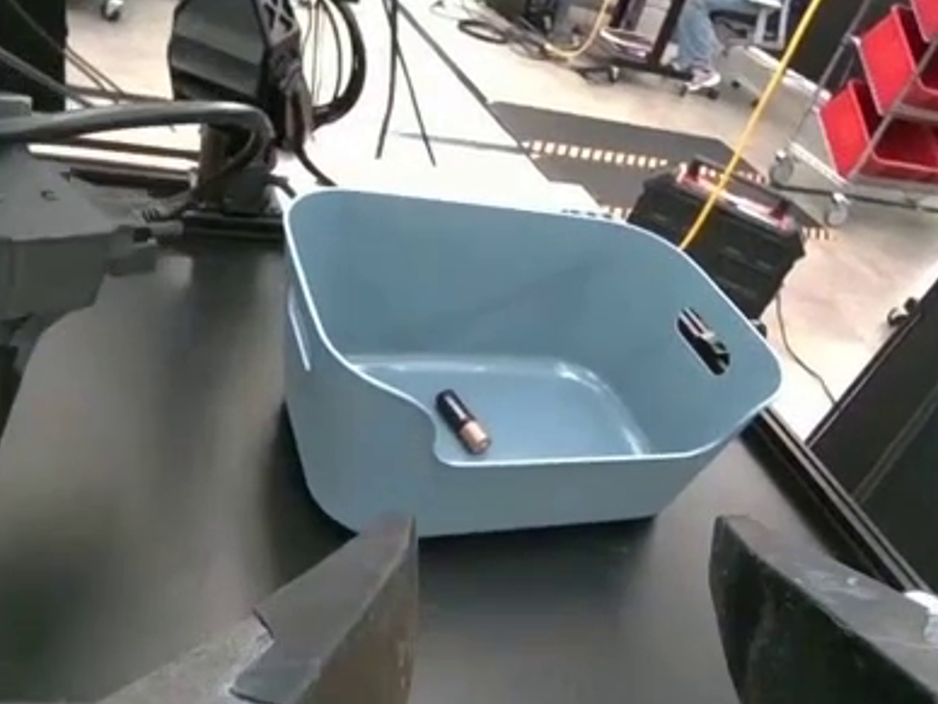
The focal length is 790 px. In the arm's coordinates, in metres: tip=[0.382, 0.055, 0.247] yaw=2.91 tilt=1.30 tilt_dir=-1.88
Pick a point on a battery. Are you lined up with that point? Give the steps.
Battery: at (465, 419)
Where the gripper would land, going straight down: below the image
Offset right in the image ≈ 0.036 m
Offset up in the image ≈ 0.321 m
Image right, in the arm's axes = (cos(yaw), sin(yaw)) = (cos(2.91), sin(2.91)) = (-0.973, 0.230)
Image up, in the arm's axes = (-sin(yaw), cos(yaw)) = (-0.230, -0.973)
Move = offset right * image right + offset up * image up = 0.036 * (-0.973, 0.230) + 0.321 * (-0.230, -0.973) = (-0.109, -0.304) m
New position = tip + move = (0.382, 0.055) + (-0.109, -0.304) = (0.273, -0.249) m
Length of the move = sqrt((-0.109)^2 + (-0.304)^2) = 0.323 m
Lined up (within 0.02 m)? 0.323 >= 0.02, so no
